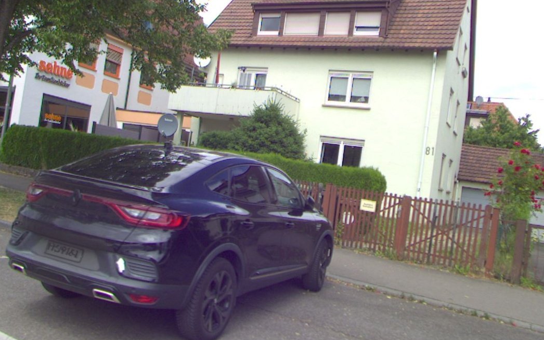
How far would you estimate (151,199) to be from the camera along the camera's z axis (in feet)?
12.2

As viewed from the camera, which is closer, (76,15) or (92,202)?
(92,202)

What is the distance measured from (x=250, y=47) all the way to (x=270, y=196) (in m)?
18.8

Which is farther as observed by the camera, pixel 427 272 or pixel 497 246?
pixel 497 246

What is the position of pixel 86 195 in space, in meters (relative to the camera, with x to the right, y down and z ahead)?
(-1.41, 0.18, 3.88)

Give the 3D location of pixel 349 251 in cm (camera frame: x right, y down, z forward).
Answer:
(149, 151, 992)

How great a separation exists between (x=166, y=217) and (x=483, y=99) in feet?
160

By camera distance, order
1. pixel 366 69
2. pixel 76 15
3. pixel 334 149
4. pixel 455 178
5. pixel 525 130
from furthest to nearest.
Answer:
pixel 525 130
pixel 455 178
pixel 334 149
pixel 366 69
pixel 76 15

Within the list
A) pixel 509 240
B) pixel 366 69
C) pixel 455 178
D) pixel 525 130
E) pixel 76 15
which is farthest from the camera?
pixel 525 130

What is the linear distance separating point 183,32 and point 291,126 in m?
6.96

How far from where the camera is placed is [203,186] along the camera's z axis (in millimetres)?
4178

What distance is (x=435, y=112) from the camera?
20.0m

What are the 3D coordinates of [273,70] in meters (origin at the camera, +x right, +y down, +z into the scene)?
(0.04, -4.35, 23.21)

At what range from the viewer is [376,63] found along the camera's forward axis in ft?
69.4

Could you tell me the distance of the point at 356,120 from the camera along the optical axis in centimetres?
2135

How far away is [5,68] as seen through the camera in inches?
519

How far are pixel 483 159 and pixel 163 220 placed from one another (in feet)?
92.3

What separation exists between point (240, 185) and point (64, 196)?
150 cm

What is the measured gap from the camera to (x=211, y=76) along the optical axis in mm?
24671

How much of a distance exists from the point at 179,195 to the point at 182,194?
49mm

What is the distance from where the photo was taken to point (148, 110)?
30.1 meters

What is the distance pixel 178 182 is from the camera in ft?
13.3

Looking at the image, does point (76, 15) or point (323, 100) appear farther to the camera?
point (323, 100)
